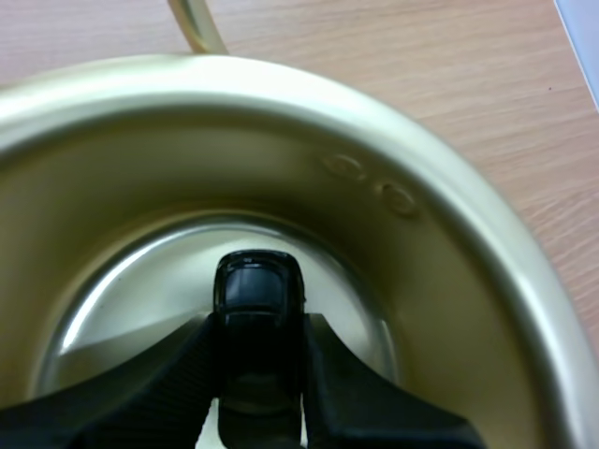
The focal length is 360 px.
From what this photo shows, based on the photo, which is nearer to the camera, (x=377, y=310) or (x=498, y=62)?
(x=377, y=310)

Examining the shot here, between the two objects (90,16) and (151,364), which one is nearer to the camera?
(151,364)

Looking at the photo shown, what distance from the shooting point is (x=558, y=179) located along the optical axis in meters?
0.151

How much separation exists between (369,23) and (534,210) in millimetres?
103

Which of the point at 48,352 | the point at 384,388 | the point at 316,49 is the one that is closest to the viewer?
the point at 384,388

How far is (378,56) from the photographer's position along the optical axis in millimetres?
148

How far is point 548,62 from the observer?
15.9cm

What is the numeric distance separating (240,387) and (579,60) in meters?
0.196

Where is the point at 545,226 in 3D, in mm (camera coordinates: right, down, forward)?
(100, -1, 147)

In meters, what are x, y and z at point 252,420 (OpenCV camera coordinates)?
(-0.015, 0.058, 0.108)

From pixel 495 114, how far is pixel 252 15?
0.108 metres

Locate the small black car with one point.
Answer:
(258,292)

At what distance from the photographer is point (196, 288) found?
0.413ft

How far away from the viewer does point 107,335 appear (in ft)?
0.393

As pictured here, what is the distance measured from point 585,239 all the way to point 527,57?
0.083 metres

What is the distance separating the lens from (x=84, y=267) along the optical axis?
0.117 metres

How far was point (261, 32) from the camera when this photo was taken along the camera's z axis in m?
0.142

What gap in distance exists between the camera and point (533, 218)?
147 mm
